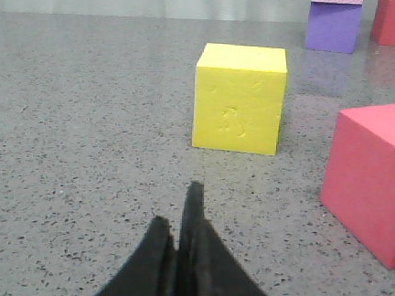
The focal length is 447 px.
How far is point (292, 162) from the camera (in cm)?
31.0
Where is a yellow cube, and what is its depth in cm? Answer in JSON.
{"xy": [240, 97], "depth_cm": 30.2}
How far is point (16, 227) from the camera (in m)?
0.238
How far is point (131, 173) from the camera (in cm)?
29.0
